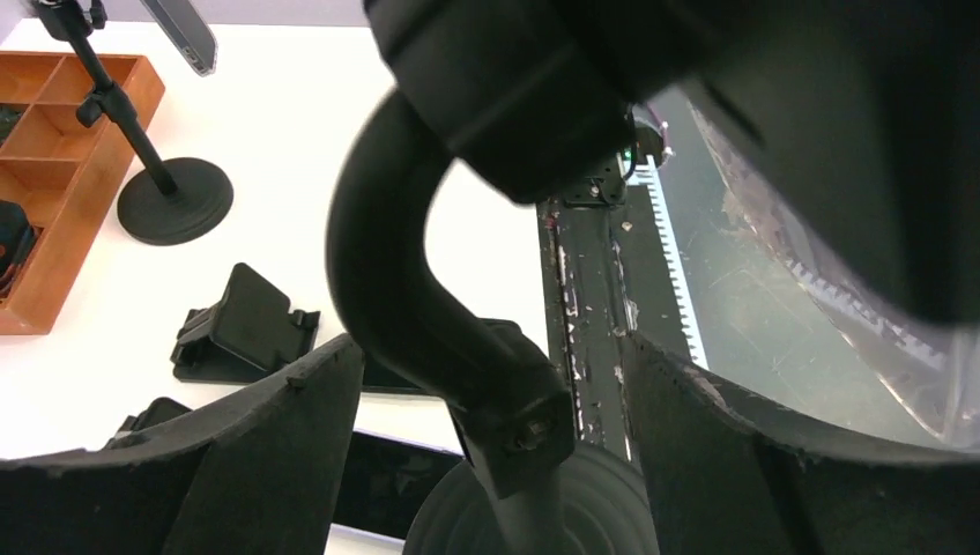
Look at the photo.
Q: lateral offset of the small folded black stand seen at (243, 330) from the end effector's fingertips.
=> Best guess: 193 millimetres to the left.
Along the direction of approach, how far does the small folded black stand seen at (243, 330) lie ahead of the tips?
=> That'd be 133 millimetres.
